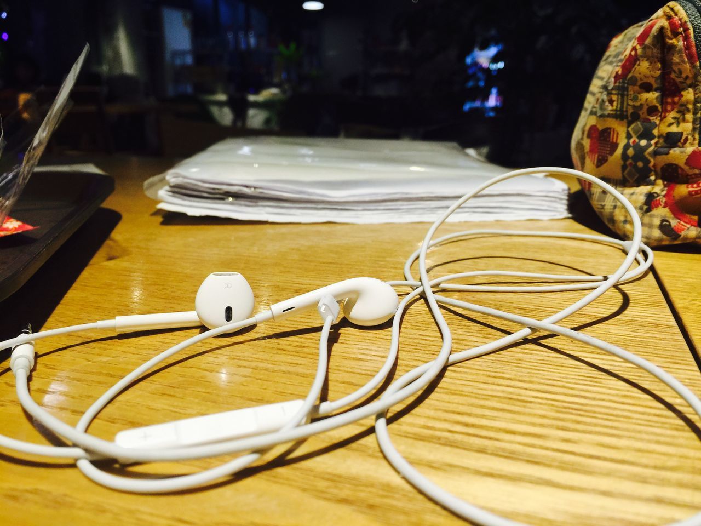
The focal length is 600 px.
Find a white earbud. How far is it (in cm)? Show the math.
Location: (208, 307)
Edge pixels: (117, 331), (252, 292)
Span in pixels = √((252 − 117)² + (331 − 292)²) = 141 px
Actual span ≈ 3.6 cm
Depth = focal length × actual span ÷ span in pixels = 600 × 3.6 ÷ 141 = 15.3 cm
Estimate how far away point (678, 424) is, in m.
0.124
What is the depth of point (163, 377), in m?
0.137
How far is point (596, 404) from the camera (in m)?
0.129
